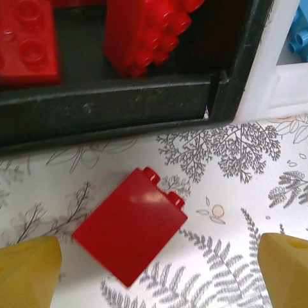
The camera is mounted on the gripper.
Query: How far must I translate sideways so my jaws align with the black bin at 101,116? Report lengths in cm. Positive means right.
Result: -2.3
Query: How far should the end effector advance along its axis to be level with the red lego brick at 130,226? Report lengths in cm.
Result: 1.0
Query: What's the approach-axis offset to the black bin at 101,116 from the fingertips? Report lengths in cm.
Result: 2.7
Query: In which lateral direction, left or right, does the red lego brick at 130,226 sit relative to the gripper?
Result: left
